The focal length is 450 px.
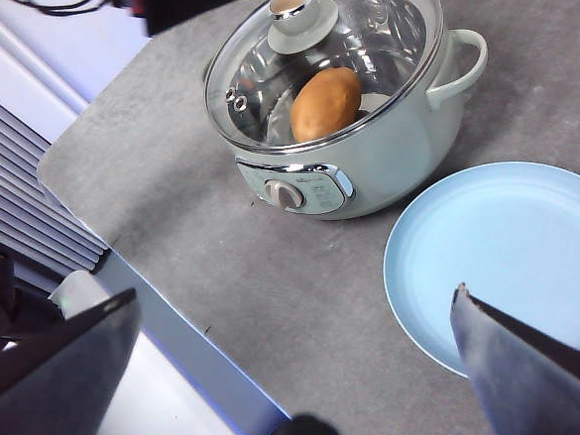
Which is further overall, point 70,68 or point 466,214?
point 70,68

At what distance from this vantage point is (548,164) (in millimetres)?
421

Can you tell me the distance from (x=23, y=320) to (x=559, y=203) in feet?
1.909

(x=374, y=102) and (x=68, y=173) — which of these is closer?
(x=374, y=102)

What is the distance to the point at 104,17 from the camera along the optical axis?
1.364 meters

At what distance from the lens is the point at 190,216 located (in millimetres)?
585

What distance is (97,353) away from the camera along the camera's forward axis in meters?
0.106

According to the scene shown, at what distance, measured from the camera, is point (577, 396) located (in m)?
0.083

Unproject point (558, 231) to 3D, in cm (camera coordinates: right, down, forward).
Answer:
(23.0, 1.2, 38.2)

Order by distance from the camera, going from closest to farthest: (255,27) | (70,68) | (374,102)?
(255,27)
(374,102)
(70,68)

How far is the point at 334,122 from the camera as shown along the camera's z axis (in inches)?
17.43

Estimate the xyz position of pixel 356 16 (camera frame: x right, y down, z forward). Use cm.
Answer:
(7.2, -21.8, 48.2)

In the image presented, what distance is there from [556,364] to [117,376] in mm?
102

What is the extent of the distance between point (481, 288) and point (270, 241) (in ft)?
0.752

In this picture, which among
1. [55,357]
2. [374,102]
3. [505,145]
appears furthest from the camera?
[374,102]

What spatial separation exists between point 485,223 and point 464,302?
317mm

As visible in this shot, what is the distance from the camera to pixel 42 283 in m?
1.622

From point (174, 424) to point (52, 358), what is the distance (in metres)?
0.406

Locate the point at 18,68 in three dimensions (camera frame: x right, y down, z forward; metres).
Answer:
(-0.774, -0.425, 1.289)

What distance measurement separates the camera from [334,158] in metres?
0.379

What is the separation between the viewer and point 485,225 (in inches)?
16.18

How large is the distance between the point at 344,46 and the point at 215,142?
230 millimetres

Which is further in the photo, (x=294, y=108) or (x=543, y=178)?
(x=294, y=108)
